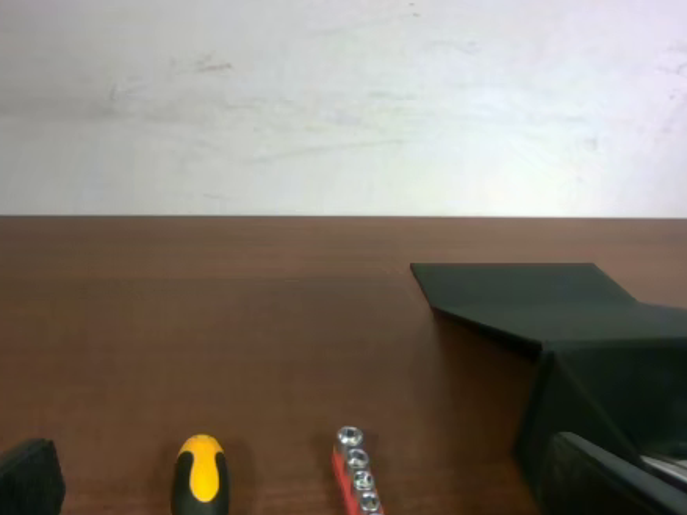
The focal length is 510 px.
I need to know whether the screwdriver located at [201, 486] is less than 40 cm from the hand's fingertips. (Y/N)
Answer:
Y
